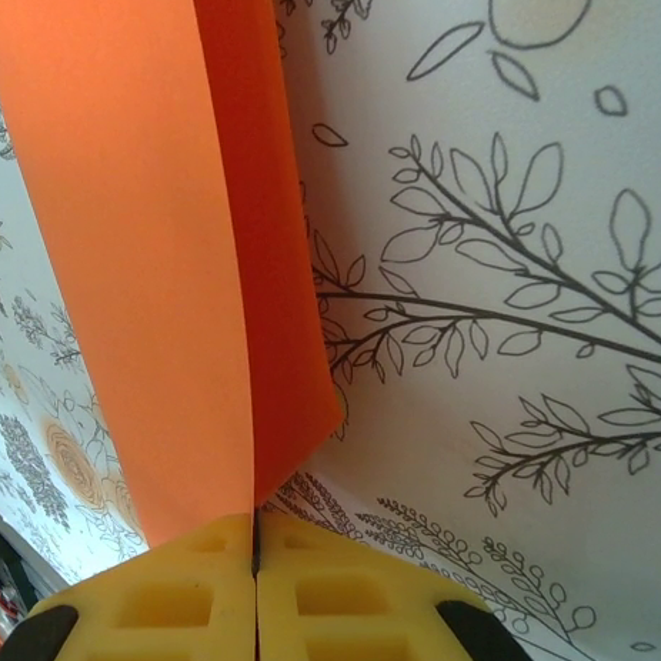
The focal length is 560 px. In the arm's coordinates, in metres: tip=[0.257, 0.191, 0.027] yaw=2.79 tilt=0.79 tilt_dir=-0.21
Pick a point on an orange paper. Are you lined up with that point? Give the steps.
Orange paper: at (140, 94)
Spot straight below the gripper: (324, 478)
Gap right in the image ≈ -0.035 m
Gap up in the image ≈ 0.065 m
Image right, in the arm's axes = (cos(yaw), sin(yaw)) = (cos(2.79), sin(2.79)) = (-0.939, 0.344)
Image up, in the arm's axes = (-sin(yaw), cos(yaw)) = (-0.344, -0.939)
Move = gap right × image right + gap up × image up = -0.035 × (-0.939, 0.344) + 0.065 × (-0.344, -0.939) = (0.011, -0.073) m
New position = tip + move = (0.257, 0.191) + (0.011, -0.073) = (0.268, 0.118) m
Distance to move = √(0.011² + (-0.073)²) = 0.074 m
Lined up (within 0.02 m)? 0.074 ≥ 0.02, so no
